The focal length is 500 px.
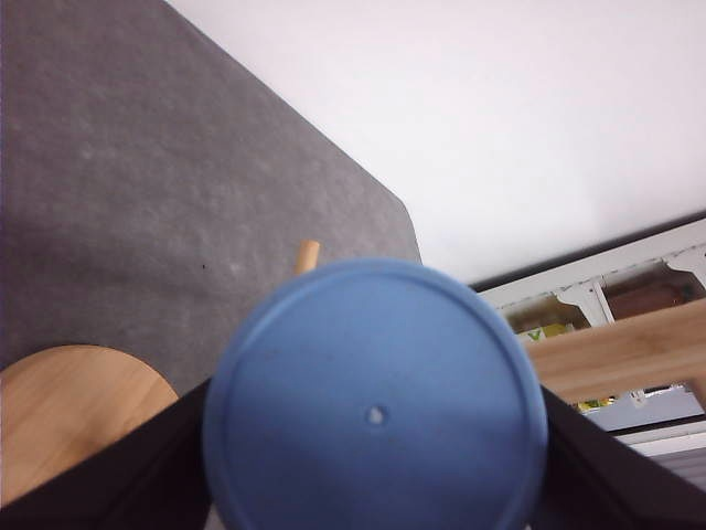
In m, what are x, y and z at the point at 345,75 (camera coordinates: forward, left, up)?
(0.660, 0.028, 0.247)

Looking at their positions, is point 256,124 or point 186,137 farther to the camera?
point 256,124

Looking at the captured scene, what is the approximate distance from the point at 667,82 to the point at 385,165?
0.452m

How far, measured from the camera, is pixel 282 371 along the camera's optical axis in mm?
85

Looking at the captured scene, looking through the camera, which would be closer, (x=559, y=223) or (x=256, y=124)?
(x=256, y=124)

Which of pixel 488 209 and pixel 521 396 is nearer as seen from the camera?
pixel 521 396

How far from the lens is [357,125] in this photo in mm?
754

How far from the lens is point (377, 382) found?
0.277 ft

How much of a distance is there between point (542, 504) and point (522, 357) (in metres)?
0.033

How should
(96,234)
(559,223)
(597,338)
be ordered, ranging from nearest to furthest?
(597,338) < (96,234) < (559,223)

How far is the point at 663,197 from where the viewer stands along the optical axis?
113.3 cm

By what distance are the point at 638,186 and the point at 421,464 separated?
1154mm

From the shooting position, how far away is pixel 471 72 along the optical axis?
2.252 ft

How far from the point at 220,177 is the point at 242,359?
44.2cm

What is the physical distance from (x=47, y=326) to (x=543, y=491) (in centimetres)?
30.1

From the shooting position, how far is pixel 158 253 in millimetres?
395

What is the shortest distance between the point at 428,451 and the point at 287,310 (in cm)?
3.3

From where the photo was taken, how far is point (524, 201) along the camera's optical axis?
105.9cm

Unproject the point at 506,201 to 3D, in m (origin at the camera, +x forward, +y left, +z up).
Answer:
(1.049, -0.292, 0.131)

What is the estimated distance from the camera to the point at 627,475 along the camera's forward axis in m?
0.079

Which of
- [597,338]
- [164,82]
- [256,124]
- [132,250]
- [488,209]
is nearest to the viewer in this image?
[597,338]

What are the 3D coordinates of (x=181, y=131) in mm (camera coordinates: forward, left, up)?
(469, 173, 123)

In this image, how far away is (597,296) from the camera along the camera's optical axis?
1365 mm
